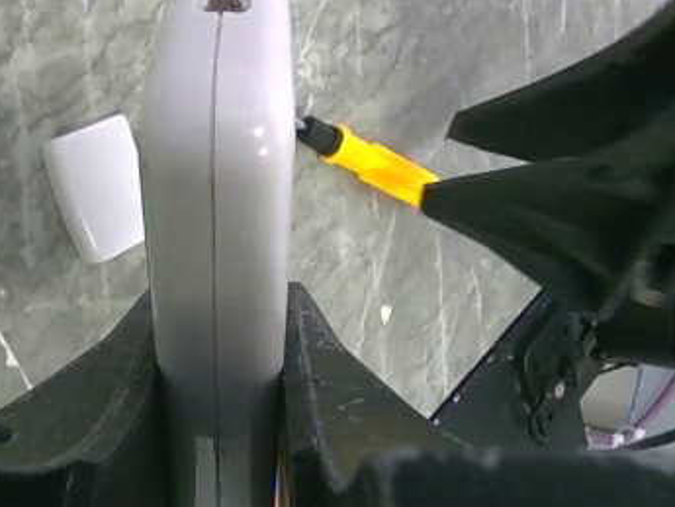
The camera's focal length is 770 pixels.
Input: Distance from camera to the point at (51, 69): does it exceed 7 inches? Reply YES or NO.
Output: YES
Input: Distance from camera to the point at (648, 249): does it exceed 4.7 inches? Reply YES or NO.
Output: YES
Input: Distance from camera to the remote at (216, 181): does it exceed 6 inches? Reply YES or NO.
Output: NO
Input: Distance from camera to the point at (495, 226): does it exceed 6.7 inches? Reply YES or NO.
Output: YES
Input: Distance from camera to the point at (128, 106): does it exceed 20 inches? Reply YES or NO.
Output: NO
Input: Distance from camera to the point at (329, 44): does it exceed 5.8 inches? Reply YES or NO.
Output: YES
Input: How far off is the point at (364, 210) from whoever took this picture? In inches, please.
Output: 15.3 inches
